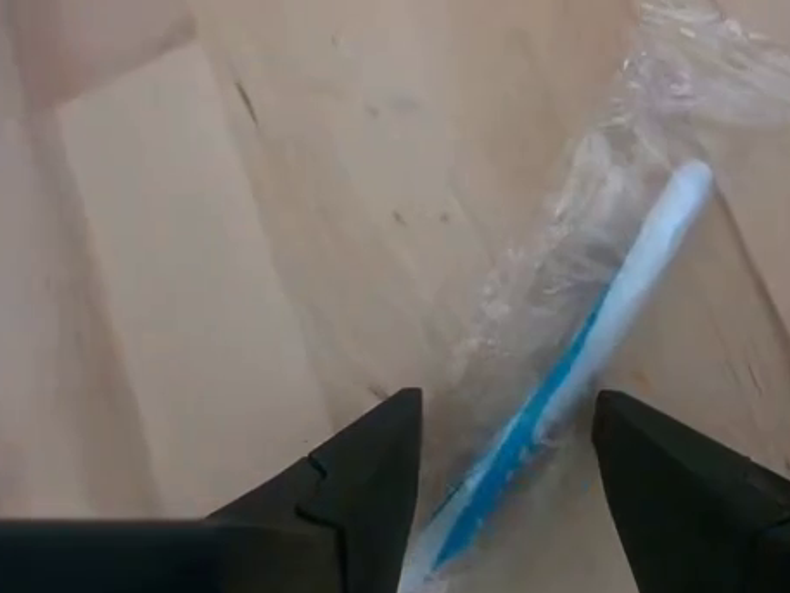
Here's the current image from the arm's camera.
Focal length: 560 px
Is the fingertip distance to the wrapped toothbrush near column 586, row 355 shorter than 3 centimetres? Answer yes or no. Yes
